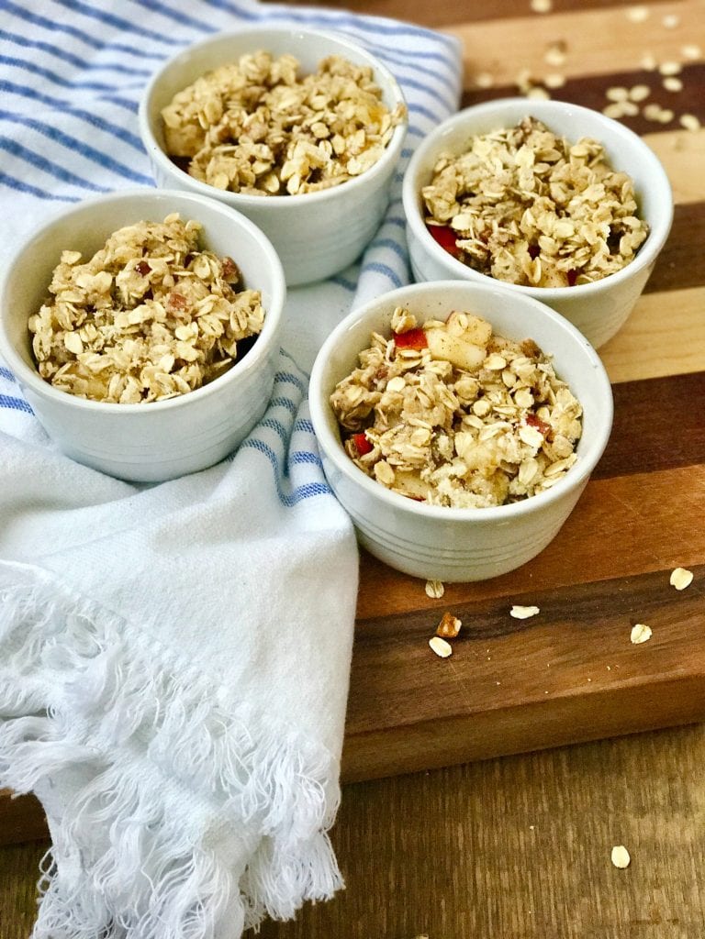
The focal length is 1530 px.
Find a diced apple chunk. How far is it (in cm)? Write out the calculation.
Location: (455, 349)
Opposite edges: (426, 336), (482, 361)
Apparent size = √((482 - 426)² + (361 - 336)²) = 61 px
Physical size ≈ 1.9 cm
Depth = focal length · physical size / apparent size = 1530 · 1.9 / 61 = 47.7 cm
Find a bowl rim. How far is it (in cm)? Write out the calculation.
Location: (441, 511)
Opposite edges: (311, 387), (608, 440)
Apparent size = √((608 - 311)² + (440 - 387)²) = 302 px
Physical size ≈ 9.0 cm
Depth = focal length · physical size / apparent size = 1530 · 9.0 / 302 = 45.6 cm
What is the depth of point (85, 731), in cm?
44.5
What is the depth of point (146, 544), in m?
0.455
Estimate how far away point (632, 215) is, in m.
0.517
